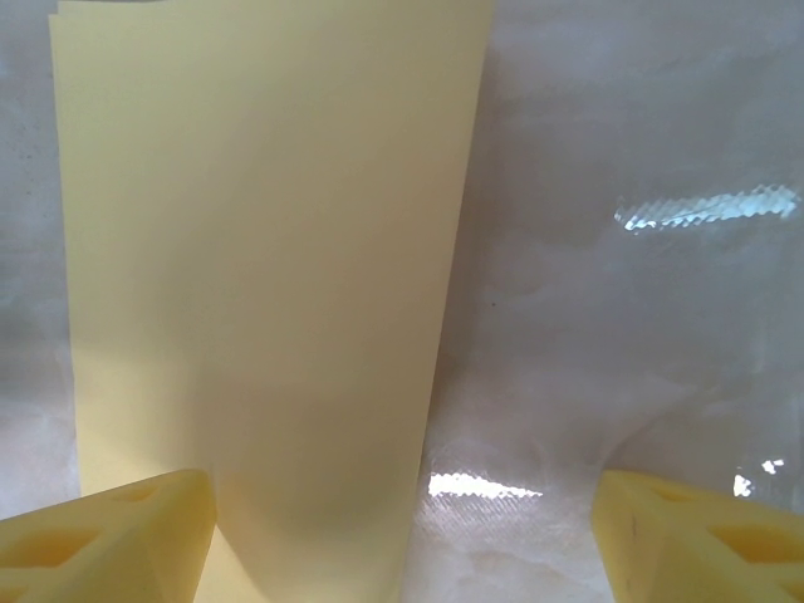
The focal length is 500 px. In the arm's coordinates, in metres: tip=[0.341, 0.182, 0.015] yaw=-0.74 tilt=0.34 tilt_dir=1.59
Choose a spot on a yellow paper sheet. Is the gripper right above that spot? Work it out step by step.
Yellow paper sheet: pixel (264, 163)
Spot straight below the gripper: (412, 476)
Error right in the picture: about -0.027 m
Error up in the picture: about 0.061 m
Picture right, in the arm's axes = (cos(yaw), sin(yaw)) = (cos(-0.74), sin(-0.74)) = (0.738, -0.674)
Picture up, in the arm's axes = (-sin(yaw), cos(yaw)) = (0.674, 0.738)
Move = error right * picture right + error up * picture up = -0.027 * (0.738, -0.674) + 0.061 * (0.674, 0.738) = (0.021, 0.063) m
Target = tip + move = (0.341, 0.182) + (0.021, 0.063) = (0.362, 0.245) m
Length of the move = sqrt(0.021^2 + 0.063^2) = 0.066 m
Lined up (within 0.02 m)? 0.066 >= 0.02, so no
